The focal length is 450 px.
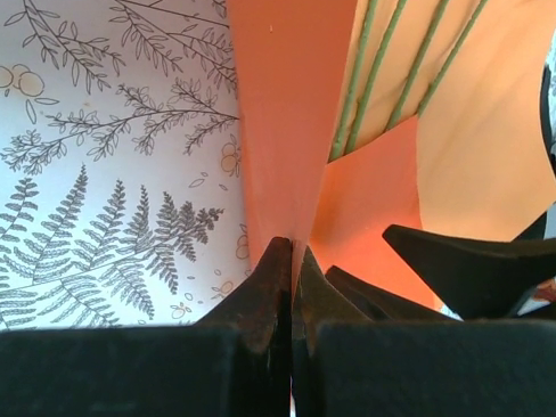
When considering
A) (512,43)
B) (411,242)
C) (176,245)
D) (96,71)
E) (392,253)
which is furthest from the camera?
(512,43)

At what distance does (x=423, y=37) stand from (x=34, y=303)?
30.6 centimetres

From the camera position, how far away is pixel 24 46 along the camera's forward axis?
0.168 metres

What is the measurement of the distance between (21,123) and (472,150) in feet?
1.319

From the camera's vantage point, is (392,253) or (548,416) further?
(392,253)

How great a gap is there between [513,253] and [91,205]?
218mm

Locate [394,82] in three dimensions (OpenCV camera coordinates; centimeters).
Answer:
(8.6, -9.3, 32.3)

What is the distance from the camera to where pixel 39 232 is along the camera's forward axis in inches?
7.65

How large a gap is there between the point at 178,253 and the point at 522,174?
1.578 ft

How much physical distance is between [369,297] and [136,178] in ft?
0.442

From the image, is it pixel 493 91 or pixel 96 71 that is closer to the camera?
pixel 96 71

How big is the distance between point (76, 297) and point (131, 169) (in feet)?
0.219

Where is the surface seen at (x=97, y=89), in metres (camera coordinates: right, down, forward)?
(-0.077, -0.051, 0.190)

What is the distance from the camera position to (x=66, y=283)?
8.27 inches

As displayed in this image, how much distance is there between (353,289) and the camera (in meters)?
0.249

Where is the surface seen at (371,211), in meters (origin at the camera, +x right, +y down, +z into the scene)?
(0.074, 0.002, 0.349)

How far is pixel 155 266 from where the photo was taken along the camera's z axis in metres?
0.239

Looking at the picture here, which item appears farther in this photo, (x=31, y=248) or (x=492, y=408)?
(x=31, y=248)

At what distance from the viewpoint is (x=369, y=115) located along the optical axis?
0.317m

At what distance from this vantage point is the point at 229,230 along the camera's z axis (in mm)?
265

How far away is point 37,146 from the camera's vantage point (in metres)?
0.183

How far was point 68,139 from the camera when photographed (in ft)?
0.624

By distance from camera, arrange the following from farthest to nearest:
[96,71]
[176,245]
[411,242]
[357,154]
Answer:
1. [357,154]
2. [411,242]
3. [176,245]
4. [96,71]
